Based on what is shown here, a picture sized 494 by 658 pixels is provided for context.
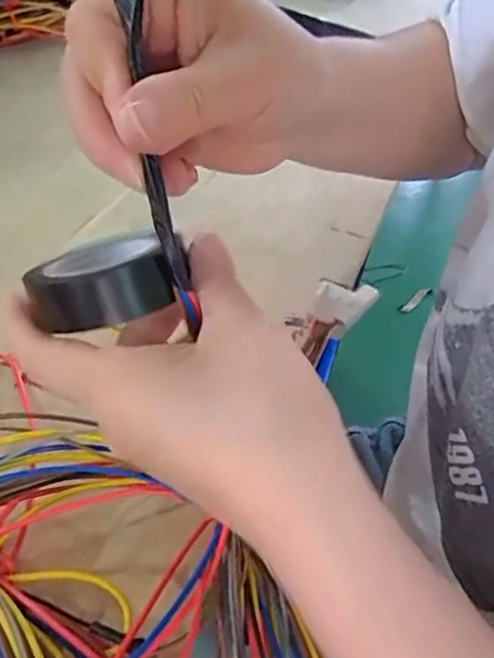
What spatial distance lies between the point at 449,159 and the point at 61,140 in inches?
10.86

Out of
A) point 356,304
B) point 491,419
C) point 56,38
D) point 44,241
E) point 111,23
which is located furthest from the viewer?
point 56,38

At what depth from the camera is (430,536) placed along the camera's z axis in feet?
1.040

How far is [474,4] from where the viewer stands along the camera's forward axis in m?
0.292

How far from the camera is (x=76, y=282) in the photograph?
19.8 cm

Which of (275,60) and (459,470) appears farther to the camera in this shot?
(459,470)

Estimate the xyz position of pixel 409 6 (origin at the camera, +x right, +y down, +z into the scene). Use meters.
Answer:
(0.205, -0.409, 0.753)

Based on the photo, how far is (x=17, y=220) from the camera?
384mm

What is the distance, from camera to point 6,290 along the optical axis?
34.5 cm

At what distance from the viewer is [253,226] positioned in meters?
0.400

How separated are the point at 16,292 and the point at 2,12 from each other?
1.035ft

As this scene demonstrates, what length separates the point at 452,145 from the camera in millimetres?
363

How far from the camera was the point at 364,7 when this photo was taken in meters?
0.732

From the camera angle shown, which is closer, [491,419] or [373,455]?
[491,419]

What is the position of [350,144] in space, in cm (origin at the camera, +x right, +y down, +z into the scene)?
(5.0, -8.9, 29.0)

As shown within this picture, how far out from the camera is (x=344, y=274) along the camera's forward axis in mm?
389

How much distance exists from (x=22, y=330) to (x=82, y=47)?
9.6 centimetres

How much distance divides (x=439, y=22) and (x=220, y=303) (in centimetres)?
26.1

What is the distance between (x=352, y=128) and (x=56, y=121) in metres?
0.272

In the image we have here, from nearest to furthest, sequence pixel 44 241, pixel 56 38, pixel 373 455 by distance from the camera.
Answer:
1. pixel 44 241
2. pixel 373 455
3. pixel 56 38

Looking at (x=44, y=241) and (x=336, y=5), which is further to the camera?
(x=336, y=5)

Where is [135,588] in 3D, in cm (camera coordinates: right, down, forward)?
(-4.4, 10.4, 24.0)

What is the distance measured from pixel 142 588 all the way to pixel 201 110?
0.183 m
